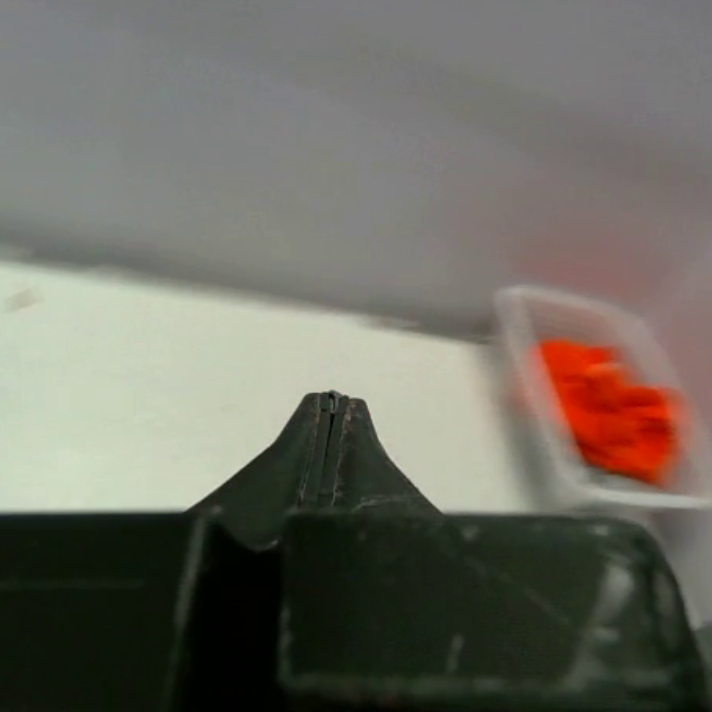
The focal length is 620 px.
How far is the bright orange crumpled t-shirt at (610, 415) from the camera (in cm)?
84.7
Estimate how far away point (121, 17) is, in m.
0.57
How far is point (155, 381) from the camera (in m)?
0.69
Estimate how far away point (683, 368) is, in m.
0.90
